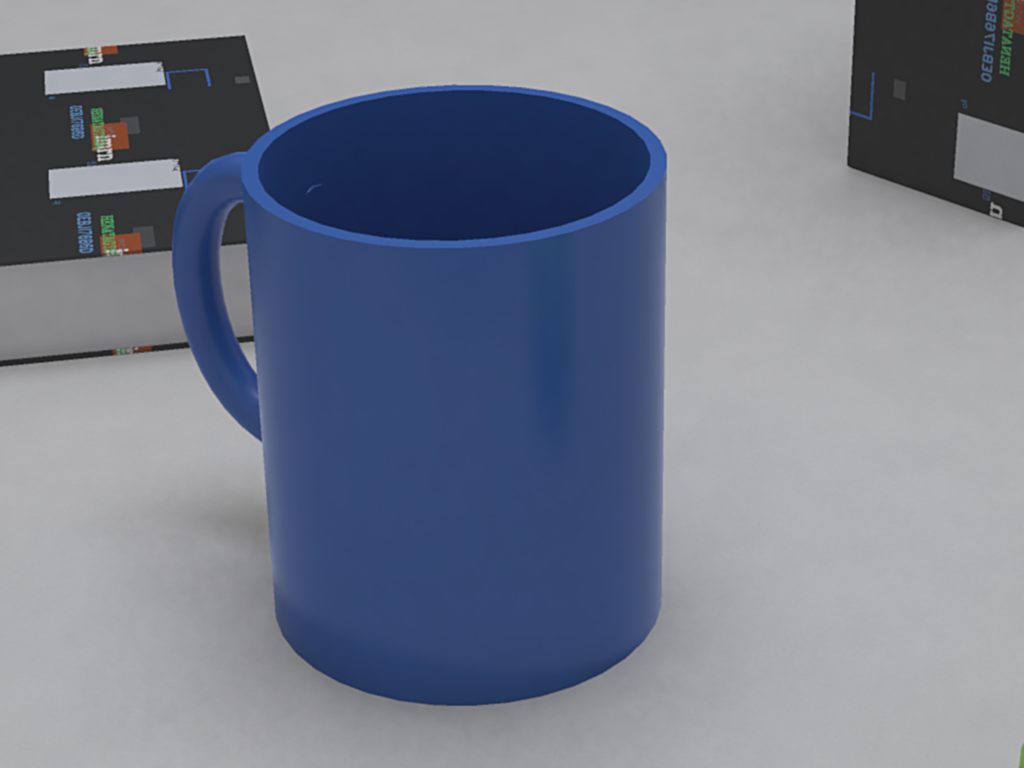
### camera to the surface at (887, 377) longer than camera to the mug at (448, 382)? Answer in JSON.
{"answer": true}

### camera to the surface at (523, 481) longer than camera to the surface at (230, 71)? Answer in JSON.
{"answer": false}

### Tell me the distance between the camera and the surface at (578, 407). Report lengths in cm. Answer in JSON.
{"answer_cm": 42.3}

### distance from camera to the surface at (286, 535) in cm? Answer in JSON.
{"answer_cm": 44.9}

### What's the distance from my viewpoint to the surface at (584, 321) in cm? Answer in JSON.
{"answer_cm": 41.6}

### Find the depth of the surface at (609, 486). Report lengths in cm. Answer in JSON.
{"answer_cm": 43.6}

